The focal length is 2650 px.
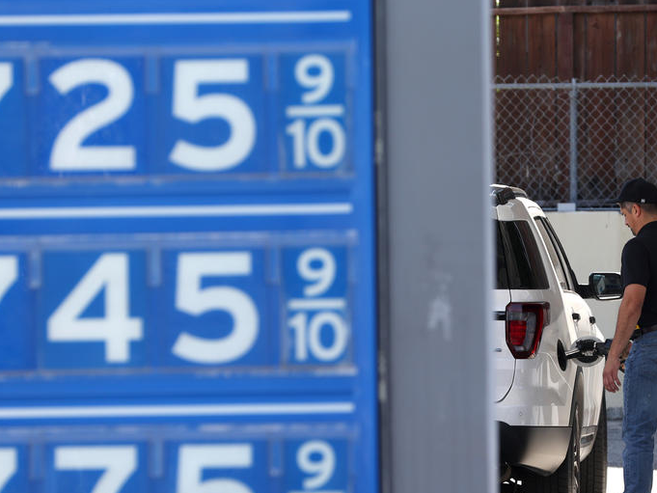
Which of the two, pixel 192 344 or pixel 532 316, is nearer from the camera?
pixel 192 344

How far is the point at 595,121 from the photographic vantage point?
28.7m

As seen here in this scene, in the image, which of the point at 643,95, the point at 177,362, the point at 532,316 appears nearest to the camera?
the point at 177,362

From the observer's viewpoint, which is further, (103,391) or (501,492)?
(501,492)

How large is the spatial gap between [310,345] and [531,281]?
9.19m

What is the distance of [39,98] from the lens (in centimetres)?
594

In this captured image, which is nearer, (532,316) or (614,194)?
(532,316)

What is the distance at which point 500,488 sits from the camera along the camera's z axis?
18374 mm

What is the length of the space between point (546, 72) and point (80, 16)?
23976 millimetres

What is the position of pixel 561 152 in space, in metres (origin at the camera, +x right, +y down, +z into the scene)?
(2.54, -1.02, 28.90)

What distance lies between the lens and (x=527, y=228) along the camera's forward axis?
1544 cm

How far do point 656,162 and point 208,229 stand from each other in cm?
2328

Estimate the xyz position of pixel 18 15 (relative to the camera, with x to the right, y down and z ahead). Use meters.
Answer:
(-0.70, -0.52, 5.95)

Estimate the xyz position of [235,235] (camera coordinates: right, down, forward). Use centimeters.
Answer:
(-21, -2, 592)

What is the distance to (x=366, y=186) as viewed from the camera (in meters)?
5.92

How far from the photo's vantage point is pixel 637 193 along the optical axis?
15582 millimetres

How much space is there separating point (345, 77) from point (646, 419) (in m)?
9.73

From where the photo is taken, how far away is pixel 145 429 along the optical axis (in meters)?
5.92

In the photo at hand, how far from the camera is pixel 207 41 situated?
19.5 ft

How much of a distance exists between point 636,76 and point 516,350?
15.0 m

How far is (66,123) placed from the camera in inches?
233

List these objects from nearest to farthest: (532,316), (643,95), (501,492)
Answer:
(532,316) → (501,492) → (643,95)

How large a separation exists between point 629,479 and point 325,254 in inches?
386
